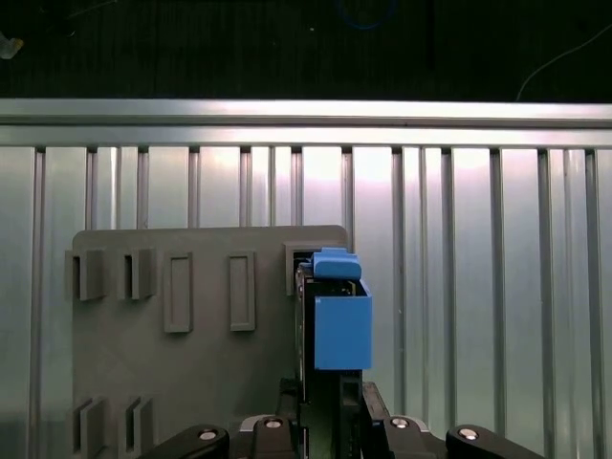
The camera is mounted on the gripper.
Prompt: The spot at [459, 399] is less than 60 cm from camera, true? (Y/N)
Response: Y

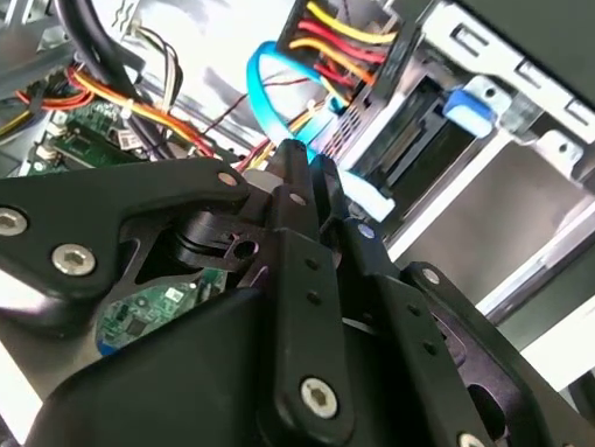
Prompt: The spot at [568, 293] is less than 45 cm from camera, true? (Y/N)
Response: Y

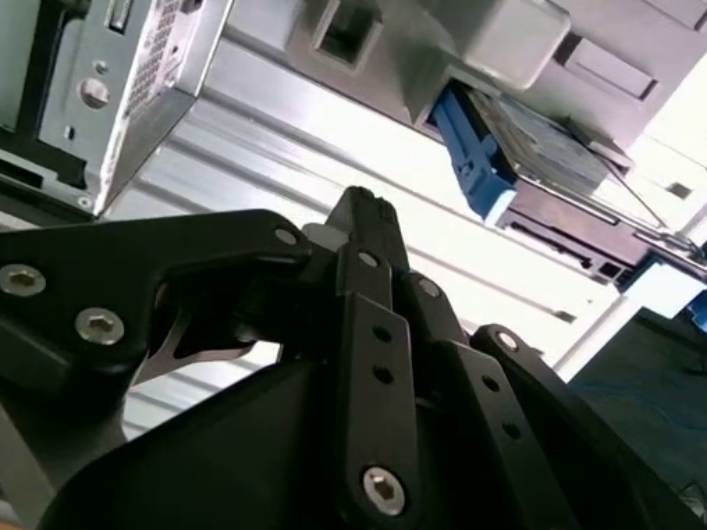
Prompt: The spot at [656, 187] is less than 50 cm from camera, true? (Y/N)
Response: Y

